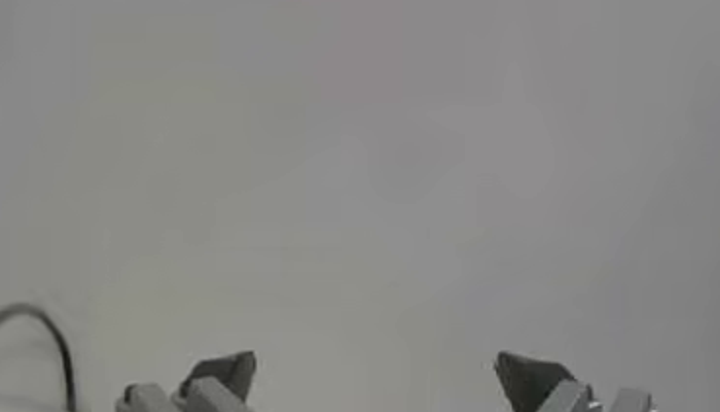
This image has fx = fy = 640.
Q1. For this image, determine the depth of the spot at pixel column 421, row 389. Use cm. Return JSON.
A1. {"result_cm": 50}

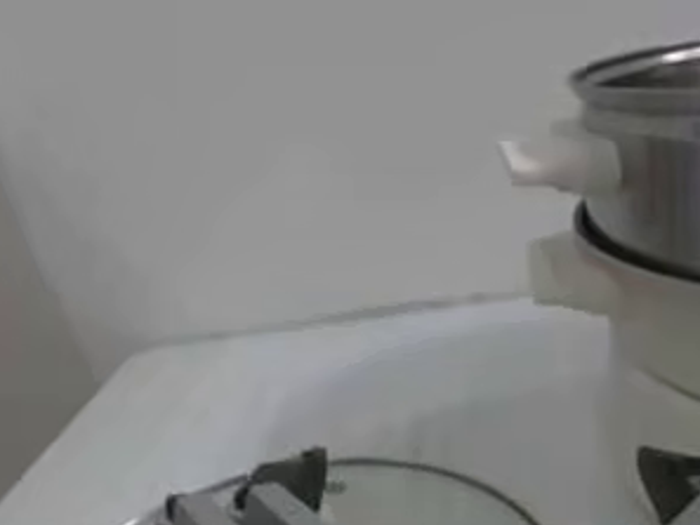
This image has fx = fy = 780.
Q2. For this image, determine the depth of the spot at pixel column 632, row 74. Use cm. Return JSON.
A2. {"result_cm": 42}

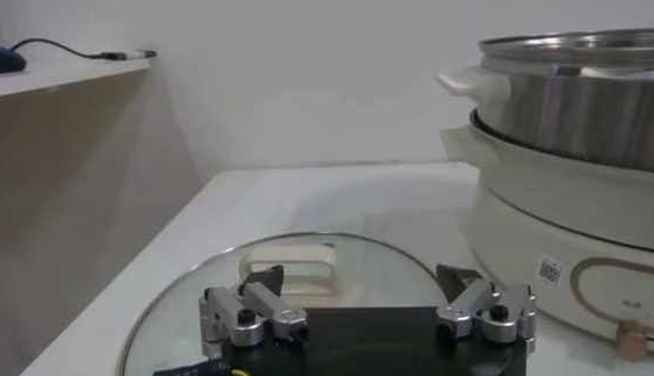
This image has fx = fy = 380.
Q3. For this image, determine the depth of the spot at pixel column 273, row 182. Use cm. Return JSON.
A3. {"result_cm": 65}

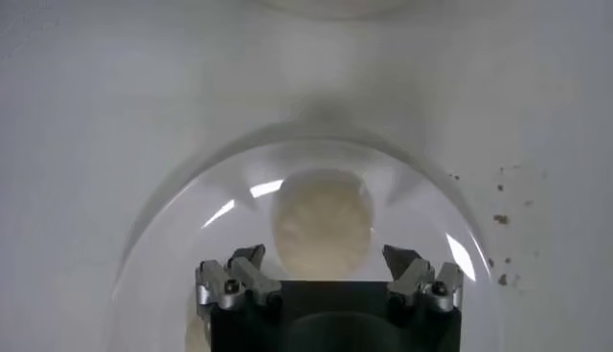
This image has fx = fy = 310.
Q4. For this image, determine the depth of the spot at pixel column 312, row 239. Use cm. Return JSON.
A4. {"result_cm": 27}

